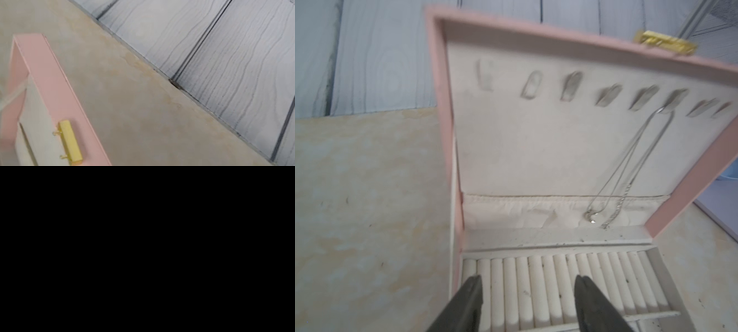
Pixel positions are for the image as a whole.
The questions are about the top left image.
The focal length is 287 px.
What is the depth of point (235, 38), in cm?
53.6
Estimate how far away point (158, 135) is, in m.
0.481
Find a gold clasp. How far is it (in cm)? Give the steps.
Pixel: (70, 143)
Edges: (59, 122), (74, 165)
Size in the image = sqrt((74 - 59)^2 + (165 - 122)^2) = 46 px
True size: about 3.2 cm
Distance = focal length * true size / size in the image = 287 * 3.2 / 46 = 20.0 cm
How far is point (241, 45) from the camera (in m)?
0.532
